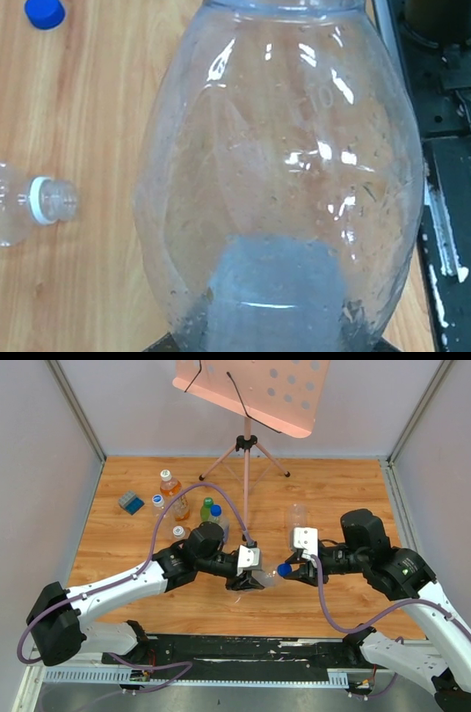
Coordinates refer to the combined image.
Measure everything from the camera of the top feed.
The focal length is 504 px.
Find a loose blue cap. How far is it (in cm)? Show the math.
Pixel: (44, 11)
Edges: (27, 19), (62, 1)
Size in pixels = √((62 − 27)² + (19 − 1)²) = 39 px
True size ≈ 3.1 cm
Depth = focal length × true size / size in pixels = 504 × 3.1 / 39 = 40.1 cm
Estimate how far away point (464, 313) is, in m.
0.326
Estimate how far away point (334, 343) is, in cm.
8.2
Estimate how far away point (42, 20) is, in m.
0.409
